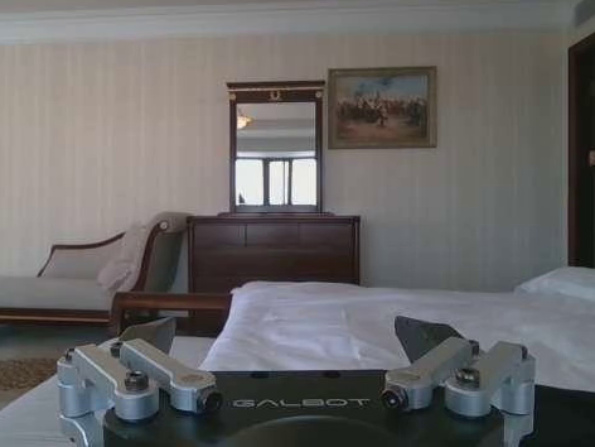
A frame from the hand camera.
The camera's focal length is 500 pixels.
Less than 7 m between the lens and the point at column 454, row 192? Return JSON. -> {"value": true}
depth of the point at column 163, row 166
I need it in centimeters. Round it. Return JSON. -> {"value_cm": 375}
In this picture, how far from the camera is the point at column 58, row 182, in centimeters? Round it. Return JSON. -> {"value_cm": 375}
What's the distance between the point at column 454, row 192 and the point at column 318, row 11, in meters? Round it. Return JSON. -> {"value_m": 1.69}
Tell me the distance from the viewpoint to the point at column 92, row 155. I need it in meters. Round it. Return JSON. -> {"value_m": 3.75}
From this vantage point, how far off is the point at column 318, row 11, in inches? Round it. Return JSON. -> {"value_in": 147}
